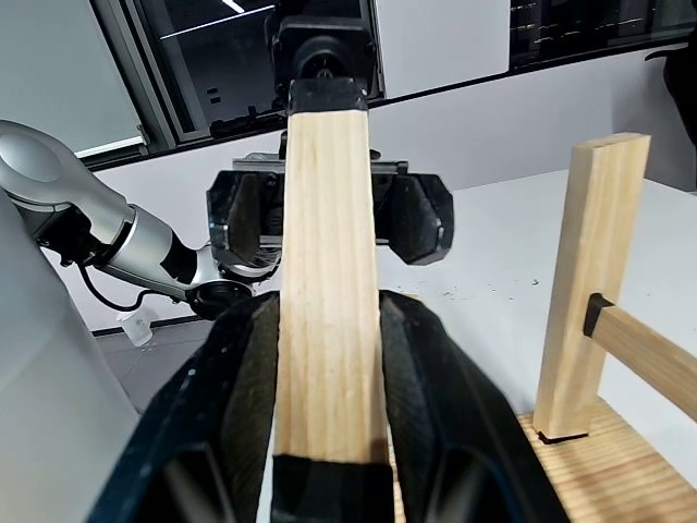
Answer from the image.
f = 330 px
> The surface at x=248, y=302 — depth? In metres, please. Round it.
Roughly 0.09 metres from the viewpoint.
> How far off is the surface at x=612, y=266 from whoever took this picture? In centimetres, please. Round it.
Looks like 20 centimetres.
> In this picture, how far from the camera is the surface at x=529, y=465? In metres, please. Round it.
Somewhere near 0.05 metres.
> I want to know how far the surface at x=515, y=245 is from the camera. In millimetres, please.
Roughly 550 millimetres.
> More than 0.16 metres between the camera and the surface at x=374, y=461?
no
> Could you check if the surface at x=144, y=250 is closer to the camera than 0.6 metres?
yes
